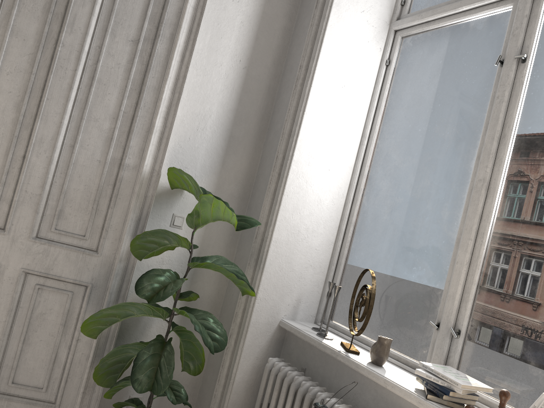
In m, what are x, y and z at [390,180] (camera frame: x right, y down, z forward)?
(0.69, -0.16, 2.73)

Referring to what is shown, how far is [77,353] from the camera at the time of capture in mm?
2573

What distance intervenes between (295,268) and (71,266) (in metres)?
1.25

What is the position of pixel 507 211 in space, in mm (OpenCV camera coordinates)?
(1048, 16, 2096)

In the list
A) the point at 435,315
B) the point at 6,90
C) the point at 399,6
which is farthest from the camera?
the point at 399,6

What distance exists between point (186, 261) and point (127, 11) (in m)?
1.46

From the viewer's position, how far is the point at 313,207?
281 cm

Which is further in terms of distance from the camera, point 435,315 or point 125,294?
point 125,294

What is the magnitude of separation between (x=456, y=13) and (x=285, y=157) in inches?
48.2

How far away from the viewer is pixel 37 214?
254 cm

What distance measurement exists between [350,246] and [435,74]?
1.10 metres

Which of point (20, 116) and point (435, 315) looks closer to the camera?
point (435, 315)

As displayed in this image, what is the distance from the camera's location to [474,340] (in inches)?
81.9

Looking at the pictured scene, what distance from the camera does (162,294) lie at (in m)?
2.14

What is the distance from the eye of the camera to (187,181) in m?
2.56

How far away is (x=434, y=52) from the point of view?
2685mm

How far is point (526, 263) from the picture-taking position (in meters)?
1.97

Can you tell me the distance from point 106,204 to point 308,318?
1362mm

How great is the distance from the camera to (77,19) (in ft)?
8.43

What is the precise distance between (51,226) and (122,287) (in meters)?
0.51

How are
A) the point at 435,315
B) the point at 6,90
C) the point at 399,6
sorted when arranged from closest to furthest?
the point at 435,315, the point at 6,90, the point at 399,6

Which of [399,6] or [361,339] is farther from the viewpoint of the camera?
[399,6]

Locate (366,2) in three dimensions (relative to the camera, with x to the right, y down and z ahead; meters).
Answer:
(0.58, -1.25, 2.87)
